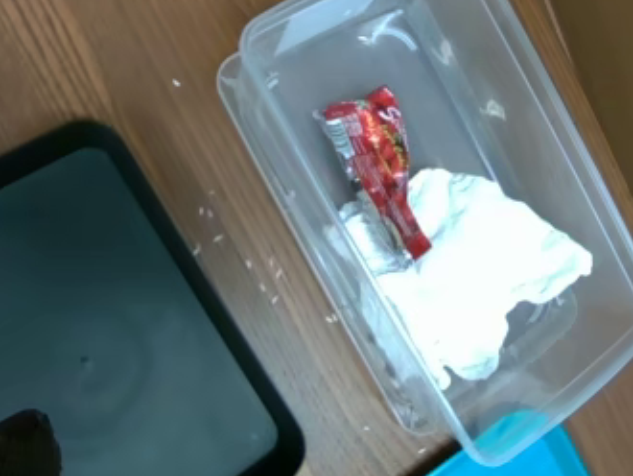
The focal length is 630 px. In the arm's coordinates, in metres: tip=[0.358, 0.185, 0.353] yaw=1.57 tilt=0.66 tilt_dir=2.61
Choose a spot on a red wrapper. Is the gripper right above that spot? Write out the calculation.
Red wrapper: at (363, 121)
Spot straight below the gripper: (164, 323)
Error right in the picture: about 0.135 m
Error up in the picture: about 0.150 m
Picture right, in the arm's axes = (cos(yaw), sin(yaw)) = (cos(1.57), sin(1.57)) = (0.001, 1.000)
Picture up, in the arm's axes = (-sin(yaw), cos(yaw)) = (-1.000, 0.001)
Move = error right * picture right + error up * picture up = 0.135 * (0.001, 1.000) + 0.150 * (-1.000, 0.001) = (-0.150, 0.135) m
Goal = tip + move = (0.358, 0.185) + (-0.150, 0.135) = (0.208, 0.320) m
Length of the move = sqrt((-0.150)^2 + 0.135^2) = 0.202 m
Lined up (within 0.02 m)? 0.202 >= 0.02, so no
